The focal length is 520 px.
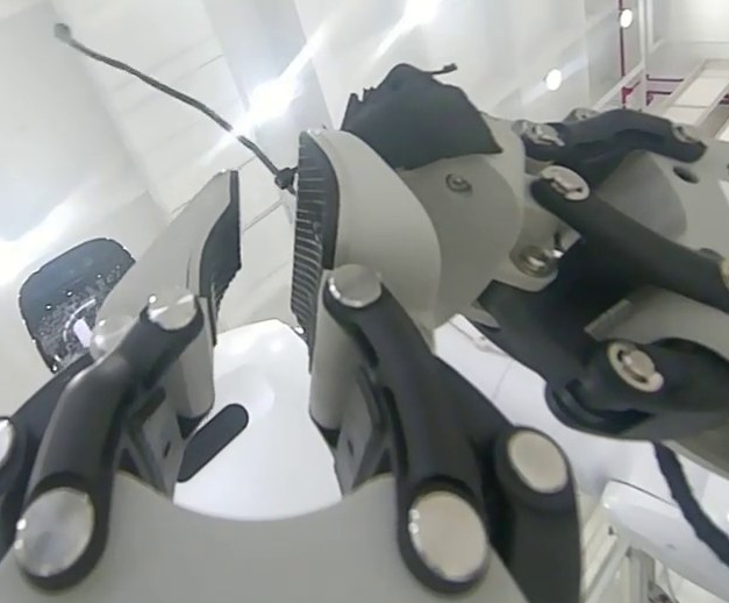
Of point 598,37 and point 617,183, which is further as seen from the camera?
point 598,37

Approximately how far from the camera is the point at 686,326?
133mm

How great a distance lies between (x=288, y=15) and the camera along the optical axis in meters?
2.654

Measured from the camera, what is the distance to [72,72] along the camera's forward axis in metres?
2.117

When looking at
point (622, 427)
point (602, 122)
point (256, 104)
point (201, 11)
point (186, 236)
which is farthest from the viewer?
point (256, 104)

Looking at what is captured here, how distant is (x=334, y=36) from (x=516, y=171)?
3220 mm

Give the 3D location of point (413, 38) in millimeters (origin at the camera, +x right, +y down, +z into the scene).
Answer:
(352, -1821, 3423)

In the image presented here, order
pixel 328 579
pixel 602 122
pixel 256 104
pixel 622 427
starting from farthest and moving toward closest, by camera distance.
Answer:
1. pixel 256 104
2. pixel 602 122
3. pixel 622 427
4. pixel 328 579

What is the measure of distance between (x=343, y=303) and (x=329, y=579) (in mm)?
40

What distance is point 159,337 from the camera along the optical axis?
0.089m

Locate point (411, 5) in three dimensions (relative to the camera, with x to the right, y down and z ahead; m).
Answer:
(0.334, -1.994, 3.266)

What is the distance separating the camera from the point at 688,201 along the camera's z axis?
0.504 feet

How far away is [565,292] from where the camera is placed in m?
0.155

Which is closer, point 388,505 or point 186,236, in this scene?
point 388,505

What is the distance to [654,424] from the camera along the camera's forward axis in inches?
5.41

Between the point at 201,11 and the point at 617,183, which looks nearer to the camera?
the point at 617,183

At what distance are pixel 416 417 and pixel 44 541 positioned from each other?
0.050m

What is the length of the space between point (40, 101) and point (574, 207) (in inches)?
105.19

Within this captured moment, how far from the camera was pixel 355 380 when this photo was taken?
0.320 feet

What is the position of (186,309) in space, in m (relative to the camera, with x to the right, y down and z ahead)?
(-0.033, 0.001, 0.094)

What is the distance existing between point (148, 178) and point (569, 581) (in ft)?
9.115

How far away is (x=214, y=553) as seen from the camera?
0.228ft

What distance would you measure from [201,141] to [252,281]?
3.281ft
